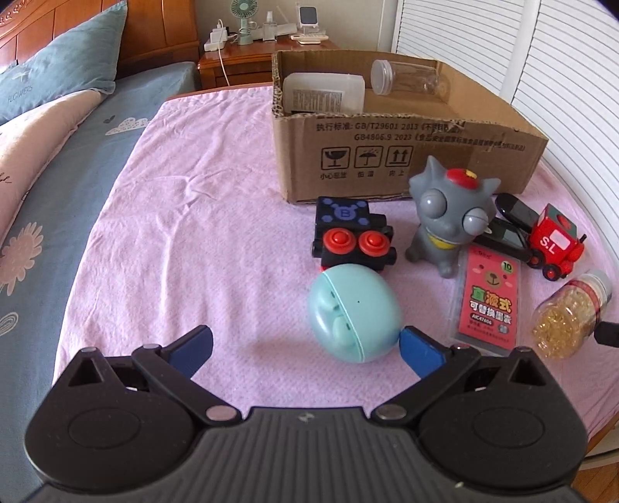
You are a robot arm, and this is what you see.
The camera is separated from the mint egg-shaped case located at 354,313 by 14.1 cm.
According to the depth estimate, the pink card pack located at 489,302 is 16.2 cm from the camera.
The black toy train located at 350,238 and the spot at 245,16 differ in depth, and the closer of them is the black toy train located at 350,238.
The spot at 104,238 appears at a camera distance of 20.3 cm.
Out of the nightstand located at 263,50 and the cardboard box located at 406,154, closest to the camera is the cardboard box.
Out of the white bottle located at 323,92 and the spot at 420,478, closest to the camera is the spot at 420,478.
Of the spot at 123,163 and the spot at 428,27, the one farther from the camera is the spot at 428,27.
